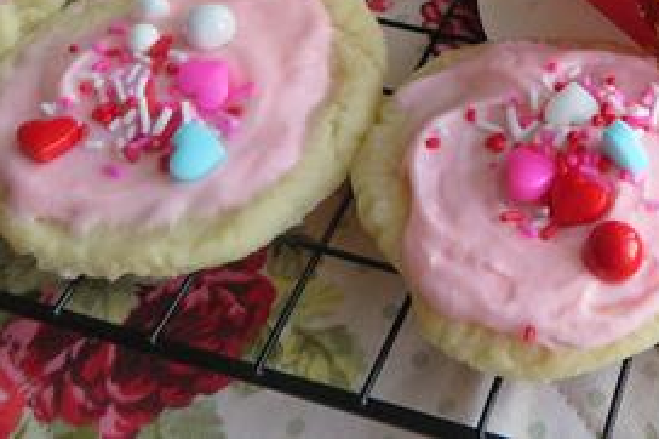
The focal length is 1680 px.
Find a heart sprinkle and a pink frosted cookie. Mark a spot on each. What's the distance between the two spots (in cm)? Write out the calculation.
Heart sprinkle: pixel (49, 137), depth ≈ 30.0 cm
Pink frosted cookie: pixel (175, 120), depth ≈ 30.3 cm
Offset across the image ≈ 2.2 cm
Depth offset = 30.3 − 30.0 = 0.3 cm
Straight-line distance = √(offset across the image² + depth offset²) = √(2.2² + 0.3²) = 2.2 cm
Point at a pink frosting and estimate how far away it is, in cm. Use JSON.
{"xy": [517, 238], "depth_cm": 28.1}
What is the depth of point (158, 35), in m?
0.32
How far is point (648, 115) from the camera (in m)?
0.29
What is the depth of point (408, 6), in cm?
34.5
